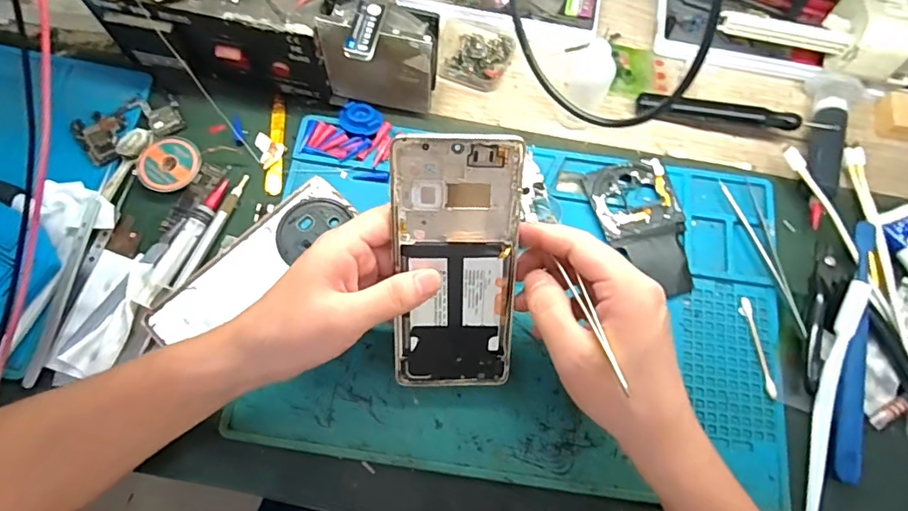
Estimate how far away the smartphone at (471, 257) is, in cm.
31.4
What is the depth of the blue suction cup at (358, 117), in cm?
40.7
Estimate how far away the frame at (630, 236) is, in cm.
39.5
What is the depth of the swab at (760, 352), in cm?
37.0
